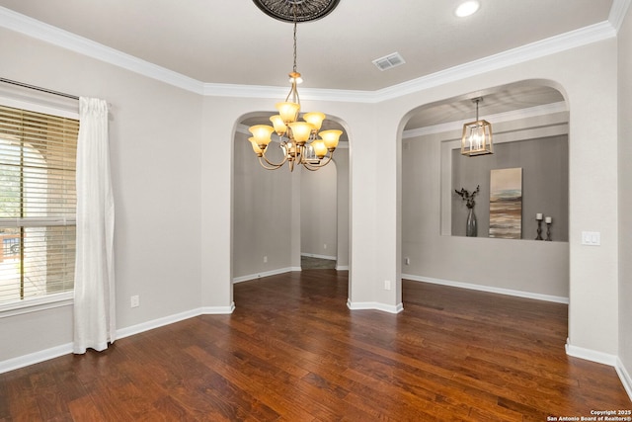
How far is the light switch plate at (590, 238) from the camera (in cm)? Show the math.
Endpoints: (581, 238), (600, 238)
Real span ≈ 16.8 cm
Span in the image = 600 − 581 = 19 px
Focal length ≈ 310 px
Distance from the camera = focal length × real span ÷ span in the image = 310 × 16.8 ÷ 19 = 274.1 cm
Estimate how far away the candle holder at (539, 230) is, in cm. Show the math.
Endpoints: (539, 219), (539, 240)
Real span ≈ 33.1 cm
Span in the image = 240 − 219 = 21 px
Distance from the camera = focal length × real span ÷ span in the image = 310 × 33.1 ÷ 21 = 488.6 cm
